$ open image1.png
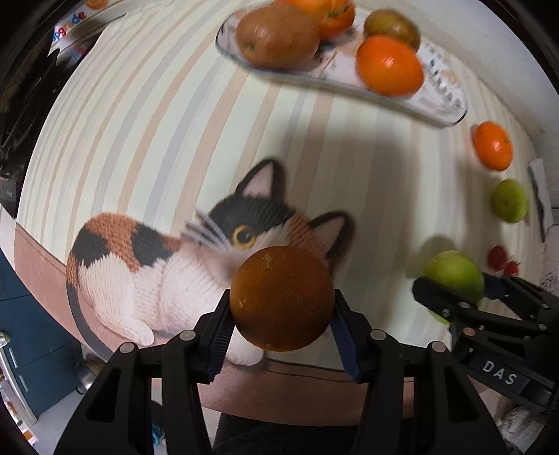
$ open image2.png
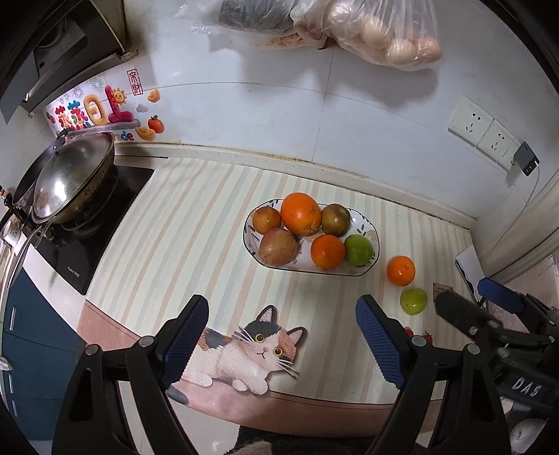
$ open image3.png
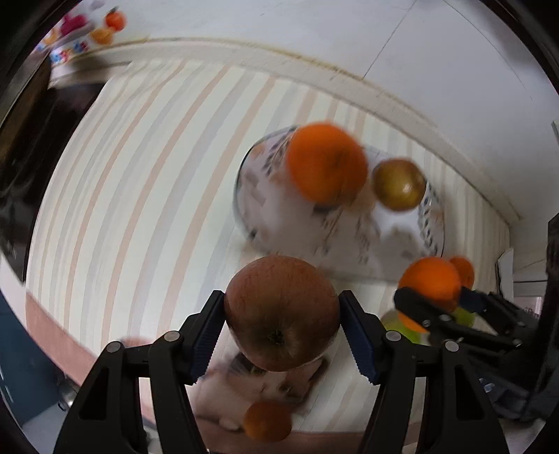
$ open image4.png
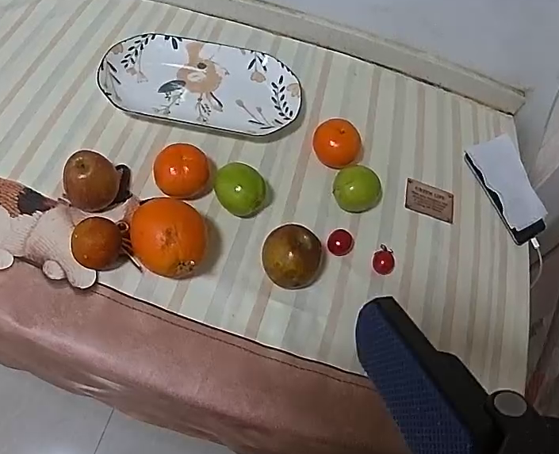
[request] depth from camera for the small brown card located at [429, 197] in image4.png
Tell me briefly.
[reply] The camera is 63.4 centimeters from the small brown card located at [429, 197] in image4.png.
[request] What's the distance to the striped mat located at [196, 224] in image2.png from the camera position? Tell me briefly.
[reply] That's 44.1 centimeters.
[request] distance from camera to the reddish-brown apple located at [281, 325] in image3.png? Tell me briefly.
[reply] Somewhere near 8.3 centimeters.
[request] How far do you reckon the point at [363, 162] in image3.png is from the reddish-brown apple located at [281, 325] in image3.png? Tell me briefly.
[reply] Straight line: 15.3 centimeters.
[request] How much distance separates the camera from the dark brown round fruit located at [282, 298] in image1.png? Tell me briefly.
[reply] I'd say 8.4 centimeters.
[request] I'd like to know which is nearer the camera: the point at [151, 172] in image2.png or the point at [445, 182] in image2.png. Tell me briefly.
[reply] It's the point at [445, 182] in image2.png.
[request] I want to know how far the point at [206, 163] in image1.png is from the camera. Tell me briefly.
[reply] Close to 15.1 centimeters.
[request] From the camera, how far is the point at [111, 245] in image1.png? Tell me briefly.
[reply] About 14.6 centimeters.
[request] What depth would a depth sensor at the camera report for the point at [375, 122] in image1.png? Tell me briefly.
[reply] 15.7 centimeters, roughly.
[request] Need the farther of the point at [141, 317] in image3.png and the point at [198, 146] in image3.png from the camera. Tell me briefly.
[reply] Farther: the point at [198, 146] in image3.png
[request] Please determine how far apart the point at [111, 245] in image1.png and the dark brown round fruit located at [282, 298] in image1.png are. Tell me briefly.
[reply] Around 16.2 centimeters.
